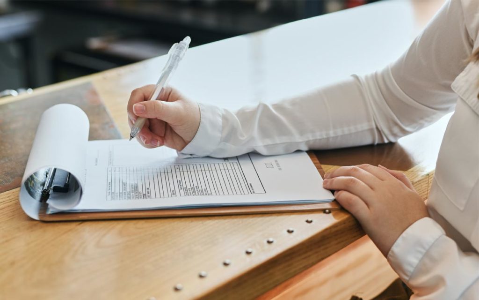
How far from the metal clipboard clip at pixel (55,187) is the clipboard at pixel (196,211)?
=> 14.4 centimeters.
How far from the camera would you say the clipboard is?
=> 74.7 centimeters.
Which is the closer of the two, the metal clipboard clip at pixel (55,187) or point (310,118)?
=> The metal clipboard clip at pixel (55,187).
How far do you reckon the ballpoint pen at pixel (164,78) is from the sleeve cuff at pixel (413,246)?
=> 31.9 centimeters.
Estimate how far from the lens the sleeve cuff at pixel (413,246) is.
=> 74.6 centimeters.
